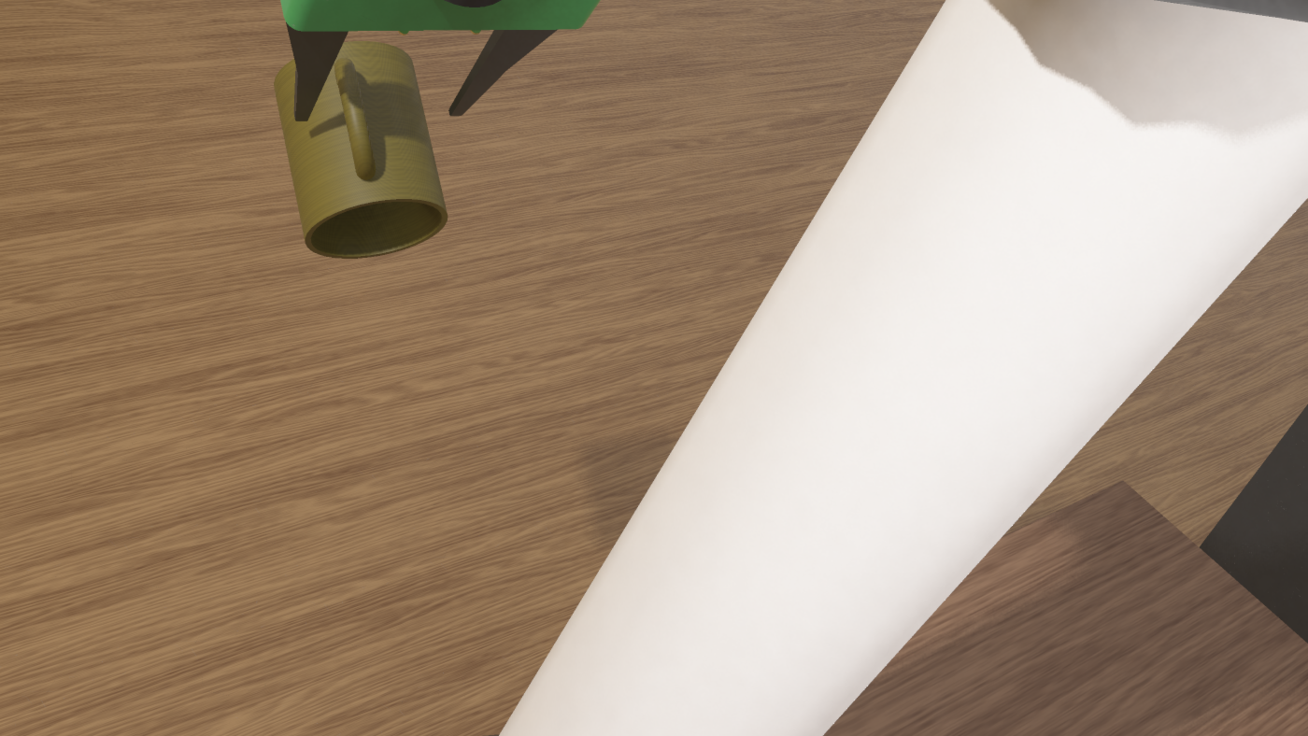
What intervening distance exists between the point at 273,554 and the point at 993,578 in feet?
3.69

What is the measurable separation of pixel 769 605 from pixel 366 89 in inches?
19.30

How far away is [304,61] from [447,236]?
1.81 metres

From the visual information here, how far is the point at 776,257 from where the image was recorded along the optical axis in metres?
2.79

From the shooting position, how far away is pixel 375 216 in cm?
84.7

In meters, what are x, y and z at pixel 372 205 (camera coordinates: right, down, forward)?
(-0.154, -0.088, 0.849)

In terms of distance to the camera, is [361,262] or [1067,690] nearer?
[1067,690]

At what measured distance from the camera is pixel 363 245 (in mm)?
841

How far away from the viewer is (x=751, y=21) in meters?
3.56

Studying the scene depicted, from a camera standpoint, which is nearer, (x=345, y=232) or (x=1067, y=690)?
(x=345, y=232)

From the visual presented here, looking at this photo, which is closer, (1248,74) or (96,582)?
(1248,74)

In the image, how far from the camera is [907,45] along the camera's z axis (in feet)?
12.31

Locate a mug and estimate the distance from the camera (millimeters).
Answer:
(362, 156), 754 millimeters

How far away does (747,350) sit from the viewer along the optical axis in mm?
369

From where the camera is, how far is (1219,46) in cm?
26.0

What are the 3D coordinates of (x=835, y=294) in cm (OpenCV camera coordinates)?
(3.9, -1.6, 33.3)

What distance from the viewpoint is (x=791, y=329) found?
349 mm

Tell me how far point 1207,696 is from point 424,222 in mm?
556
